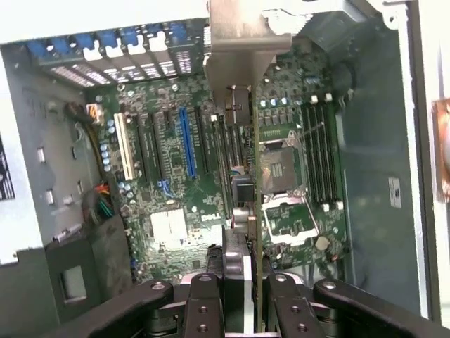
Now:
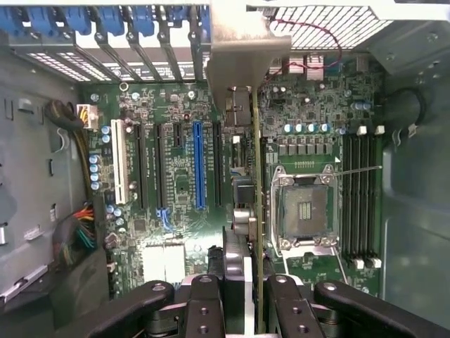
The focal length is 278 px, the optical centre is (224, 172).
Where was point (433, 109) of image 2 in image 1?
[359, 75]
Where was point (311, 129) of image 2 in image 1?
[273, 104]
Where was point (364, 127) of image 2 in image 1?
[315, 96]
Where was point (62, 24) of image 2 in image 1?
[75, 45]
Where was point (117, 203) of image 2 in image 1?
[126, 179]
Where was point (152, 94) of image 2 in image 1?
[143, 90]
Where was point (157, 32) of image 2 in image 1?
[142, 42]
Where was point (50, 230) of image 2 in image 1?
[79, 200]
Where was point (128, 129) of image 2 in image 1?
[128, 120]
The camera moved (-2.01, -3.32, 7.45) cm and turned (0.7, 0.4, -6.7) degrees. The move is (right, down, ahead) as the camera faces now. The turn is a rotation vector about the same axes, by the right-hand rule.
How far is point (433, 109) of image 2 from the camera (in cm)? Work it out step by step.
In image 1: (359, 75)
Lens distortion: small
Without the rotation = (359, 75) rotated by (-0.7, -0.4, 6.7) degrees = (366, 95)
Shift in x = 366 - 433 = -67 px
Pixels from centre = 366 - 224 = 142 px
Depth = (focal length * move right - pixels from centre * move ahead) / shift = (278 * (-2.01) - 142 * 7.45) / (-67) = (-558.78 - 1057.9) / (-67) = -1616.68 / (-67) = 24.1 cm
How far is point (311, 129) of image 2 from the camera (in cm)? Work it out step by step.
In image 1: (273, 104)
Lens distortion: small
Without the rotation = (273, 104) rotated by (-0.7, -0.4, 6.7) degrees = (278, 114)
Shift in x = 278 - 311 = -33 px
Pixels from centre = 278 - 224 = 54 px
Depth = (focal length * move right - pixels from centre * move ahead) / shift = (278 * (-2.01) - 54 * 7.45) / (-33) = (-558.78 - 402.3) / (-33) = -961.08 / (-33) = 29.1 cm
